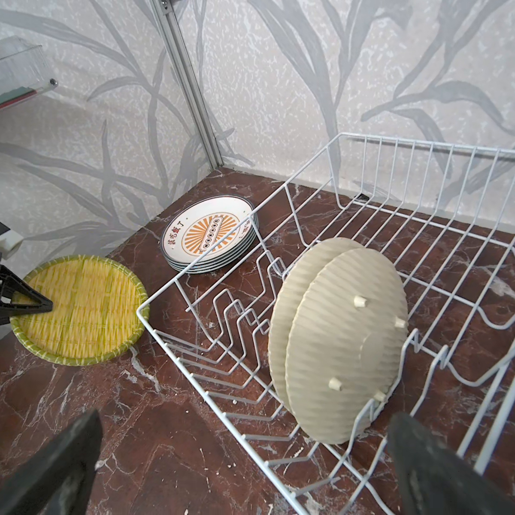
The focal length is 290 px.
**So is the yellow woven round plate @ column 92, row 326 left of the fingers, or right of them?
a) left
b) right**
a)

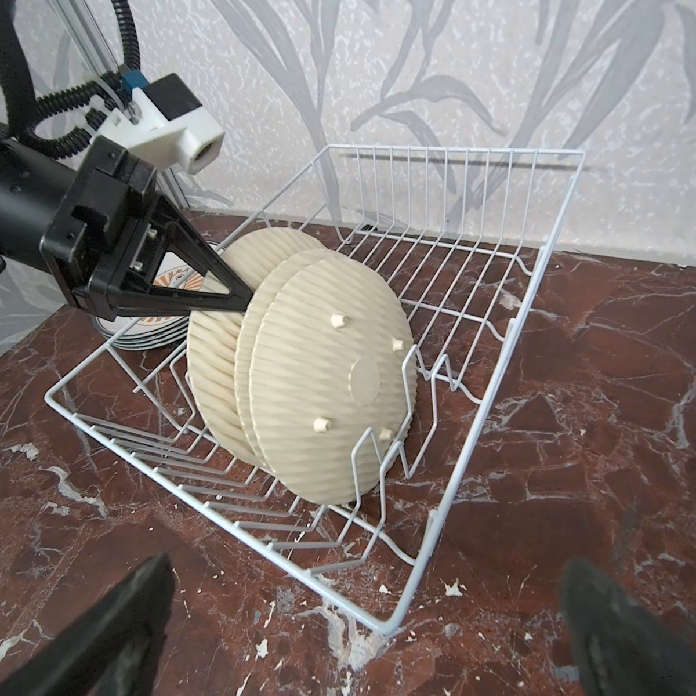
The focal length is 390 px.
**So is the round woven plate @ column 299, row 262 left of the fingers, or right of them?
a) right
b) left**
b)

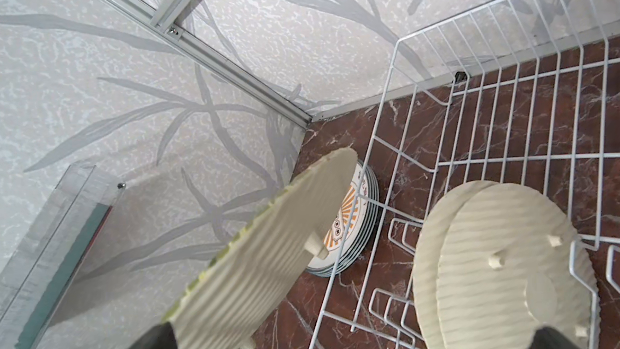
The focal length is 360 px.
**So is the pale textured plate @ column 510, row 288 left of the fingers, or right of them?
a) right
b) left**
a)

